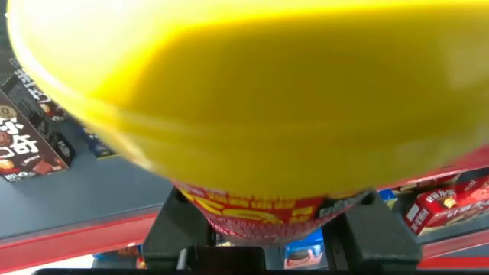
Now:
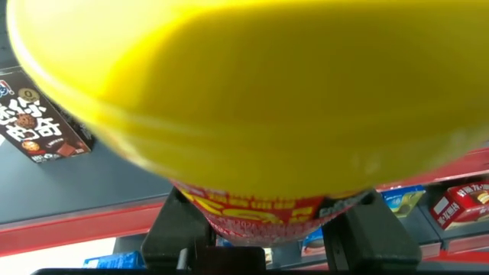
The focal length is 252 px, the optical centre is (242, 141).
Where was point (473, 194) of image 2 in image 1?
[439, 199]
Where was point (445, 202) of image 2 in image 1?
[416, 208]
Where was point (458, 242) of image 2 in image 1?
[431, 247]
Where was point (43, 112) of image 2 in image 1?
[19, 129]
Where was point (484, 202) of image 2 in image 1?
[449, 206]
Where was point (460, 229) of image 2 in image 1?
[430, 234]
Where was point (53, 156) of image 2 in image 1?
[28, 174]
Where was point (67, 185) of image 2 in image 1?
[43, 202]
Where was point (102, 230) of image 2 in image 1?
[77, 247]
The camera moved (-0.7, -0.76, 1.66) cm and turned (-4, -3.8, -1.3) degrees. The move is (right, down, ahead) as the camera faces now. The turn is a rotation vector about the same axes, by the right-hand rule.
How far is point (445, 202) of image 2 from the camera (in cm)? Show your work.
In image 1: (416, 208)
Lens distortion: small
Corrected for the turn = (416, 208) rotated by (4, 3.8, 1.3) degrees = (437, 197)
Parallax in x = 437 - 445 = -8 px, too small to triangulate
Estimated depth ≈ 61.9 cm
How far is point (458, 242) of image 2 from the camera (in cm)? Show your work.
In image 1: (431, 247)
Lens distortion: small
Corrected for the turn = (431, 247) rotated by (4, 3.8, 1.3) degrees = (450, 236)
Parallax in x = 450 - 458 = -8 px, too small to triangulate
Estimated depth ≈ 64.1 cm
